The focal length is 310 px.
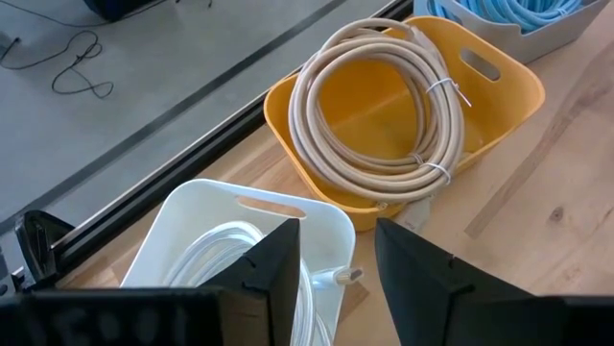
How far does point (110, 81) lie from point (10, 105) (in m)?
0.606

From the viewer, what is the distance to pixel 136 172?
4.820 feet

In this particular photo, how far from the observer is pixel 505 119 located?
0.271m

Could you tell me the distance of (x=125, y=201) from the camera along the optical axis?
30.7cm

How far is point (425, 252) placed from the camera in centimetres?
7.6

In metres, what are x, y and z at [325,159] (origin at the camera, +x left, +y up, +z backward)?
(-0.012, 0.013, -0.231)

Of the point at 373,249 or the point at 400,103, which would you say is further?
the point at 400,103

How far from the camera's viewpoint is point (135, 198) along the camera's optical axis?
31.2cm

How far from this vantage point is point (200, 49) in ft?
6.226

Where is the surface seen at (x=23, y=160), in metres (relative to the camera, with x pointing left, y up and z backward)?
(1.487, 0.086, -1.597)

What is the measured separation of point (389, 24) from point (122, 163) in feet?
5.188

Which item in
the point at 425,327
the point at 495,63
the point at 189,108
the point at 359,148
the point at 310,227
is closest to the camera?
the point at 425,327

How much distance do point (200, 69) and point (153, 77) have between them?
284 millimetres

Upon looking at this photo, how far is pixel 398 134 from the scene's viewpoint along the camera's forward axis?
32.8cm

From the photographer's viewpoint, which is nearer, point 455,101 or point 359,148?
point 455,101

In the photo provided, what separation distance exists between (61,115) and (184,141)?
82.3 cm

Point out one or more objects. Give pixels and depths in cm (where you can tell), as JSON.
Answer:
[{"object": "white bin", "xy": [184, 217], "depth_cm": 23.0}, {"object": "tan cable", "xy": [379, 107]}]

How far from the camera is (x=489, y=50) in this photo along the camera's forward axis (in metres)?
0.267
